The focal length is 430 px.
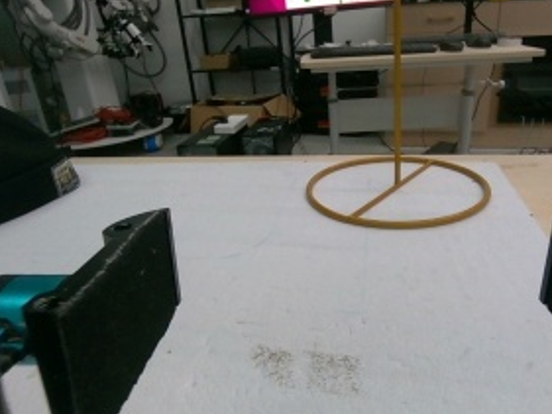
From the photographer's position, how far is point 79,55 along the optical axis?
268.8cm

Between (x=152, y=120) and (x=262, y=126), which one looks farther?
(x=152, y=120)

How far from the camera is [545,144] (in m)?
2.278

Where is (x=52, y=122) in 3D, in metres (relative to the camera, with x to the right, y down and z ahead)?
(-1.462, -0.555, 2.943)

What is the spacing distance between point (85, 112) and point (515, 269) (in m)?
3.093

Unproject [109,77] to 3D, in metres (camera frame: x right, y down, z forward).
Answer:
(-1.133, -0.889, 3.038)

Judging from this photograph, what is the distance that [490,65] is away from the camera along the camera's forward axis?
221.0 centimetres

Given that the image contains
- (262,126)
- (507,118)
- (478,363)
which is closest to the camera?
(478,363)

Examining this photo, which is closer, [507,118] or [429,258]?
[429,258]

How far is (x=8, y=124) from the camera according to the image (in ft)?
1.408

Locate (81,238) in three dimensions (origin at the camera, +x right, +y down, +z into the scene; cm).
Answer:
(-15.0, 2.4, 34.5)

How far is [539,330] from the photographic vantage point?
19.5cm

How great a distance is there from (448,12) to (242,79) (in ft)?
5.251

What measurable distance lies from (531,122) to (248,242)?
2479 millimetres

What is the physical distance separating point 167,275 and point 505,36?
1838mm

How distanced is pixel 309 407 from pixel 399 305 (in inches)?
3.18

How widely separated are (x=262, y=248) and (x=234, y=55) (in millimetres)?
2967

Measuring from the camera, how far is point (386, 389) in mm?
177

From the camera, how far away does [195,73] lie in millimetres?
3283

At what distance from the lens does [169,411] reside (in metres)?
0.181

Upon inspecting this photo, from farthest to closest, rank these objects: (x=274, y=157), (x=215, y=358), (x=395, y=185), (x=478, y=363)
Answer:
(x=274, y=157) > (x=395, y=185) > (x=215, y=358) > (x=478, y=363)

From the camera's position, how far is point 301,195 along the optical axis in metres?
0.381

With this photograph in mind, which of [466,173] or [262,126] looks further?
[262,126]
